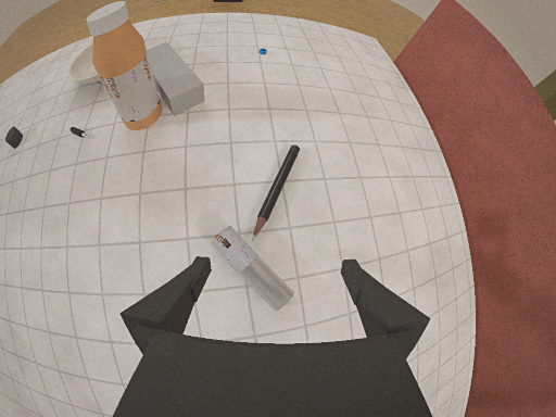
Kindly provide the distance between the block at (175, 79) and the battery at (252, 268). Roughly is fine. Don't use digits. nineteen centimetres
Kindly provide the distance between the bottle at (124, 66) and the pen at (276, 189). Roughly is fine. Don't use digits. sixteen centimetres
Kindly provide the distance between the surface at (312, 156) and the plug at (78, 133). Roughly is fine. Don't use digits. twenty-six centimetres
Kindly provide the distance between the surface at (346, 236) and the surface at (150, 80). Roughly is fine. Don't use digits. twenty-three centimetres
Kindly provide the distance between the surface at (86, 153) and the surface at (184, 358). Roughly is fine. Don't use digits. twenty-three centimetres
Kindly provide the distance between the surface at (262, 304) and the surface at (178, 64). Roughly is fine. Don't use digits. twenty-five centimetres
